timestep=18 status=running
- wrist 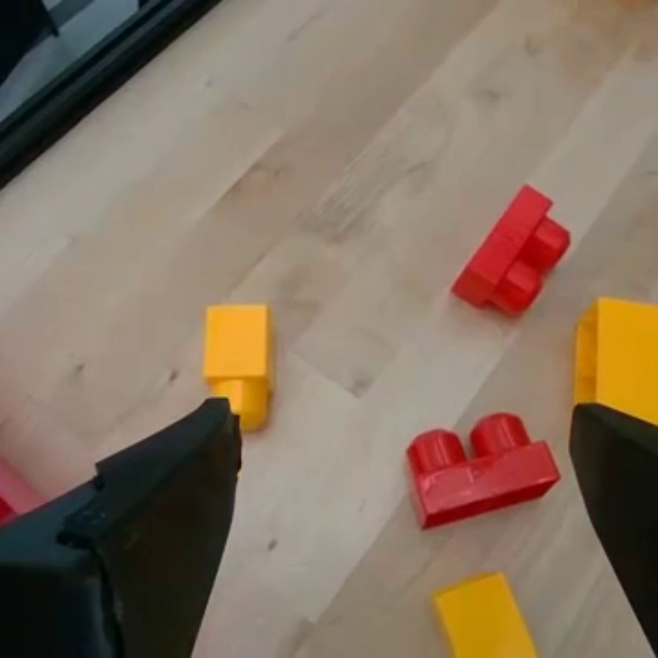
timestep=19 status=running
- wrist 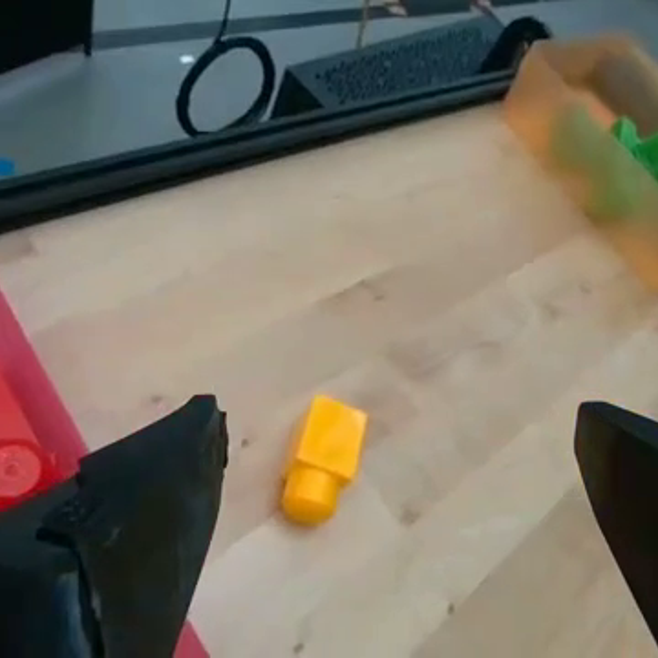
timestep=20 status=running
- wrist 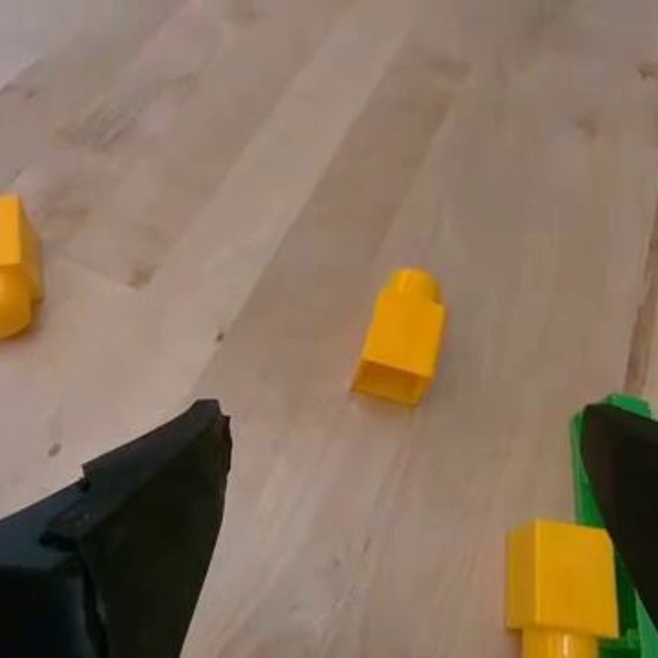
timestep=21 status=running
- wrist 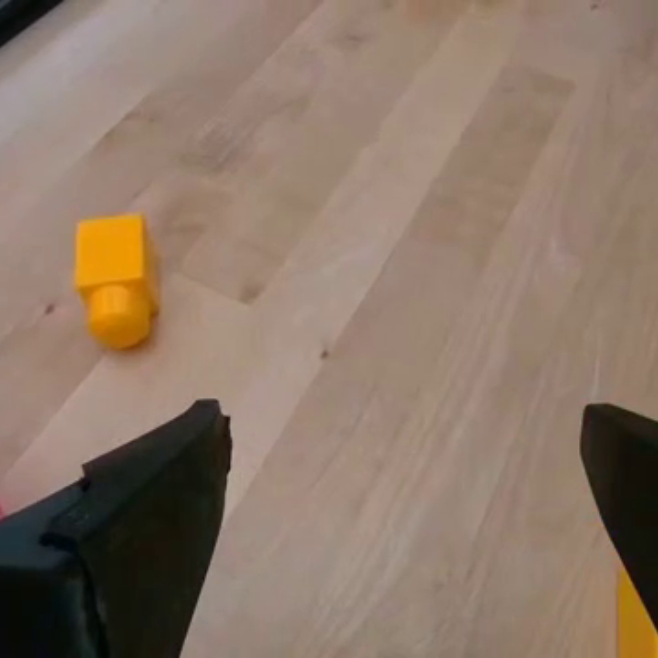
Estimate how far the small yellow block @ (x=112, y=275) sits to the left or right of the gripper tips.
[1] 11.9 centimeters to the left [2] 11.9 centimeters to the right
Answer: [1] 11.9 centimeters to the left
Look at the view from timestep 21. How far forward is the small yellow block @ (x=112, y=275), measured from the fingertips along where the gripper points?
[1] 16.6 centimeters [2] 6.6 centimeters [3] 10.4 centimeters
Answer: [1] 16.6 centimeters
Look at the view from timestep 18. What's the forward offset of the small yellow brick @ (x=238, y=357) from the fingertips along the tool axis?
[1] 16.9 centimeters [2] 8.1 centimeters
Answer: [1] 16.9 centimeters
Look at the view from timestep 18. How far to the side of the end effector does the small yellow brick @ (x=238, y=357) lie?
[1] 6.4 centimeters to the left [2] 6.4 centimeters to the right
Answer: [1] 6.4 centimeters to the left
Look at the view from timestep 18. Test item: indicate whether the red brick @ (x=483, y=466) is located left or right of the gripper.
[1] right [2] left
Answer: [1] right
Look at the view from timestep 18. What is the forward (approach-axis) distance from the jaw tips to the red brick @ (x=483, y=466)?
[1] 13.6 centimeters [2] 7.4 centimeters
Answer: [1] 13.6 centimeters
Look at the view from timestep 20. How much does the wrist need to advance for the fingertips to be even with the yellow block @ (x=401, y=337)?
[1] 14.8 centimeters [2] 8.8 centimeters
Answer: [1] 14.8 centimeters
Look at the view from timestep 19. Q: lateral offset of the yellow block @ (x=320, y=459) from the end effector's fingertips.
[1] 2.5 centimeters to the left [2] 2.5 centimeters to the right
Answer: [1] 2.5 centimeters to the left
